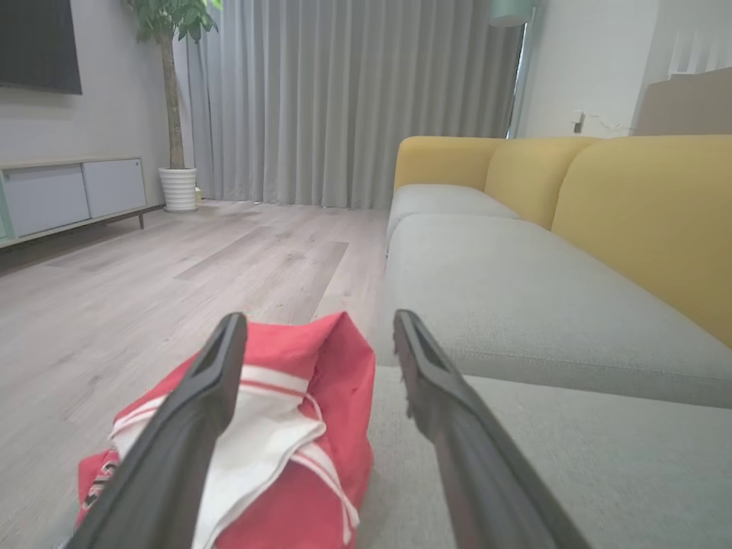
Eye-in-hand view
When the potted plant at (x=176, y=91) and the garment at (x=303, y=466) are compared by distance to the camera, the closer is the garment.
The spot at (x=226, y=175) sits 3.8 meters from the camera.
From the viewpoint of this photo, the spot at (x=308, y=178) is 3.8 meters away.
